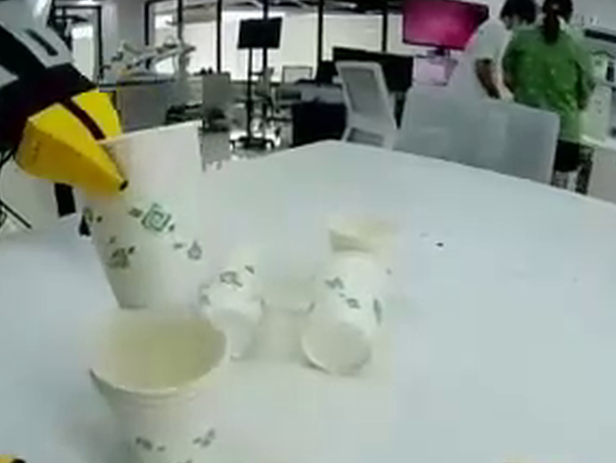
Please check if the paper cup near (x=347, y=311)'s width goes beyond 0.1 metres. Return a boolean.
False

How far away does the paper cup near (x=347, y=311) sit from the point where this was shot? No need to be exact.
34 centimetres

